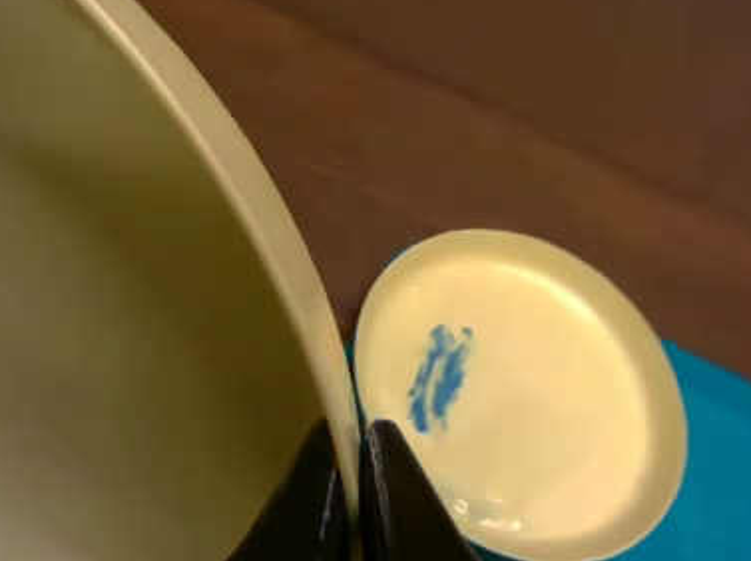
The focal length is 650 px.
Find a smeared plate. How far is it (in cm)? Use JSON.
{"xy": [514, 371], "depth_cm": 37.0}
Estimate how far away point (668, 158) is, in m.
0.522
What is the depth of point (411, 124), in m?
0.509
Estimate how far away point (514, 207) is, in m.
0.474
